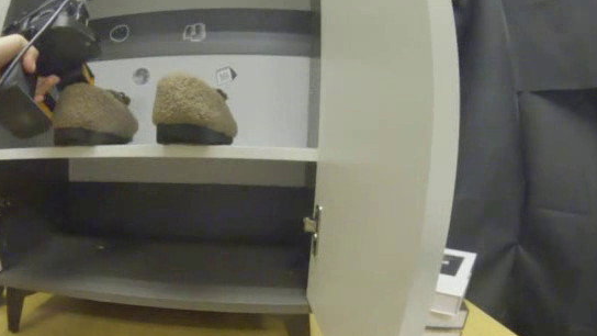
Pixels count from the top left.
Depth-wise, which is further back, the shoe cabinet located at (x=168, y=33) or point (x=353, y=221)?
shoe cabinet located at (x=168, y=33)
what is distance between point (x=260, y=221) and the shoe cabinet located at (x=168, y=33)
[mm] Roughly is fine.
473
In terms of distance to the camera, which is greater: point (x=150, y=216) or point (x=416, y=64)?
point (x=150, y=216)
